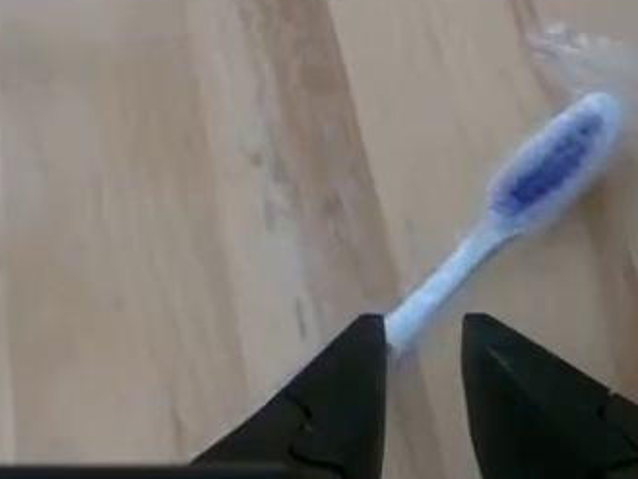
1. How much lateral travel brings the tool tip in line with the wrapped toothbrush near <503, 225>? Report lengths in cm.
right: 1.9 centimetres
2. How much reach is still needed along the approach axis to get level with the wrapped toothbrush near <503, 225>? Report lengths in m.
0.027 metres
